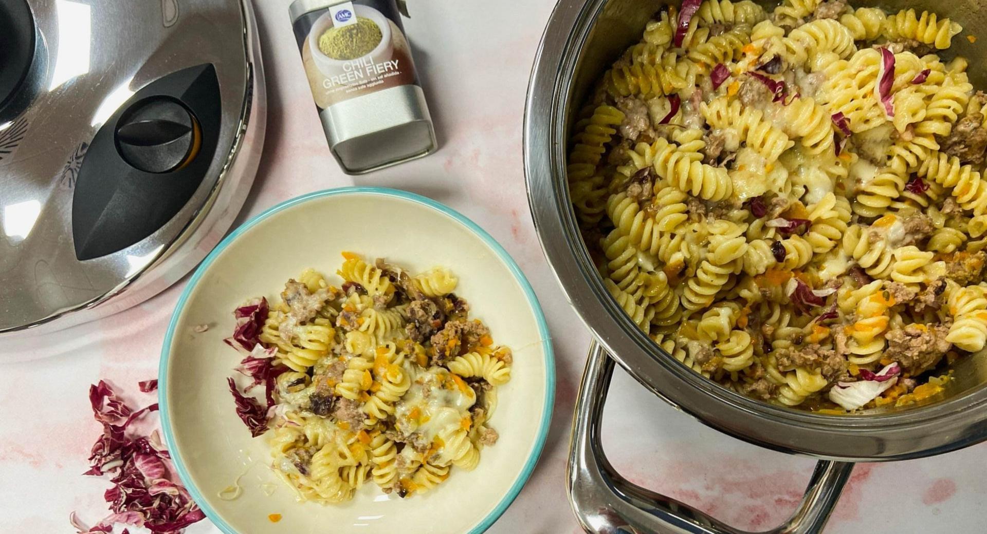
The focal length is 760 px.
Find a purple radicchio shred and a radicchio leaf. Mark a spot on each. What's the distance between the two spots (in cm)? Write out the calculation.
Purple radicchio shred: at (887, 81), depth: about 39.9 cm
Radicchio leaf: at (864, 387), depth: about 39.4 cm
Gap in the image plane: about 16.0 cm
Depth gap = 39.9 - 39.4 = 0.5 cm
Straight-line distance = sqrt(gap in the image plane^2 + depth gap^2) = sqrt(16.0^2 + 0.5^2) = 16.0 cm
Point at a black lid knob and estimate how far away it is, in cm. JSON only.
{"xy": [158, 135], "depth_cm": 47.0}
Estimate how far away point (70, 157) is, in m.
0.478
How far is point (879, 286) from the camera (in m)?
0.404
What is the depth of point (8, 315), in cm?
48.7
